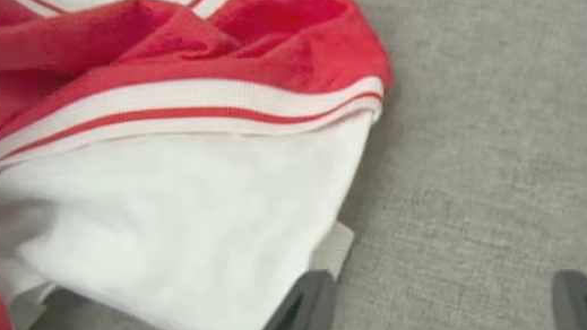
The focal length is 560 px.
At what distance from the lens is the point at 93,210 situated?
0.16 m

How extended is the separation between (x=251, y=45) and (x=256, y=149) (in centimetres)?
4.4

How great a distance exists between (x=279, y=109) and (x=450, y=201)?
55 mm

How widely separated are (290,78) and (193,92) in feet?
0.09

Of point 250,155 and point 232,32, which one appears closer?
point 250,155

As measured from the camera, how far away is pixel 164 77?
174mm

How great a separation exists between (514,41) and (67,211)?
141mm

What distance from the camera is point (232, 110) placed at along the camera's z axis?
165mm

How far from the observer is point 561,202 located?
142mm

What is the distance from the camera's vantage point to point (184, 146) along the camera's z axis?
16.2cm

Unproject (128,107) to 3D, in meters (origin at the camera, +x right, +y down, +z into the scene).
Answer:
(-0.044, -0.015, 0.172)

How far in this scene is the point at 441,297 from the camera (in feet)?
0.46

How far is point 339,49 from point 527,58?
0.193 feet

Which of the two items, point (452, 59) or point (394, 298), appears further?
point (452, 59)

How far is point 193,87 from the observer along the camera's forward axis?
170 mm

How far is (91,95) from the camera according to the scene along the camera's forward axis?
0.18 m

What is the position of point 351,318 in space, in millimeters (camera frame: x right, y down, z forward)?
(15, 41, 148)

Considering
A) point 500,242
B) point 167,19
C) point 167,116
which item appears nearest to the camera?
point 500,242

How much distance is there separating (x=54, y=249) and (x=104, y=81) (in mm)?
49

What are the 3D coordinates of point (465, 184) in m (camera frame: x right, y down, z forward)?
(0.049, 0.005, 0.155)

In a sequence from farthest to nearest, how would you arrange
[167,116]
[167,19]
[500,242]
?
[167,19] → [167,116] → [500,242]

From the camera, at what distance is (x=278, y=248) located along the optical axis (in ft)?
0.48

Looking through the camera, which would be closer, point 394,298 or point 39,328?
point 394,298
